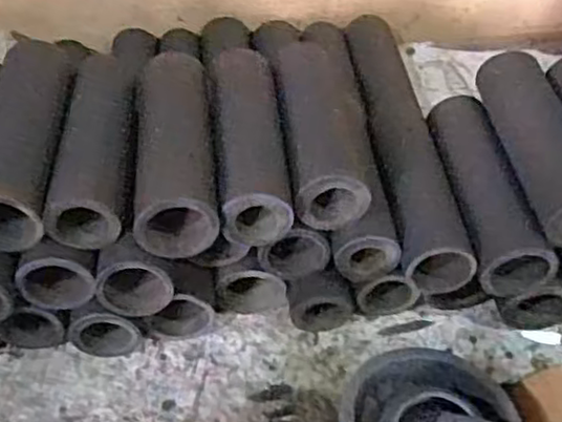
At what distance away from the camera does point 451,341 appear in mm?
570

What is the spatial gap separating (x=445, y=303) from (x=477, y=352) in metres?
0.044

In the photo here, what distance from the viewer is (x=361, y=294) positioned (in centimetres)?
56.9

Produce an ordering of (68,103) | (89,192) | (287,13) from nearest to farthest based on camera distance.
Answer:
(89,192), (68,103), (287,13)

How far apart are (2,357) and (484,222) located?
1.262 feet

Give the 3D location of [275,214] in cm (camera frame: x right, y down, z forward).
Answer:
(-0.4, 0.2, 48.9)

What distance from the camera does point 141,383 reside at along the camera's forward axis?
1.761 ft

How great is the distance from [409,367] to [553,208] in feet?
0.559

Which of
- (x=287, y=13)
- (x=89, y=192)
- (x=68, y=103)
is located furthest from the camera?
(x=287, y=13)

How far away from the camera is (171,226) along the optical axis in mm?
503

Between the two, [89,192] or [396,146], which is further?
[396,146]

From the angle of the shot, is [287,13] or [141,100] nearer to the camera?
[141,100]

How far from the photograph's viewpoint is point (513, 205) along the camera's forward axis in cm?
53.9

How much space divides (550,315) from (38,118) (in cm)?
42.3

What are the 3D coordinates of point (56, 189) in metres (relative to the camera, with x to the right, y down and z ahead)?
(-0.157, -0.015, 0.489)

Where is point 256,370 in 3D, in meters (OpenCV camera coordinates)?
(-0.019, 0.122, 0.549)

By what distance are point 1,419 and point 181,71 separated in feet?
0.991

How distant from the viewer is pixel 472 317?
589 millimetres

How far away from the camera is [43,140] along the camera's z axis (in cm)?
52.0

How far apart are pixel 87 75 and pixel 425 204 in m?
0.295

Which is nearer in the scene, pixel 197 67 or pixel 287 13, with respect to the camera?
pixel 197 67

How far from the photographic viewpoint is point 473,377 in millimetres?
437

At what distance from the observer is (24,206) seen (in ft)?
1.552
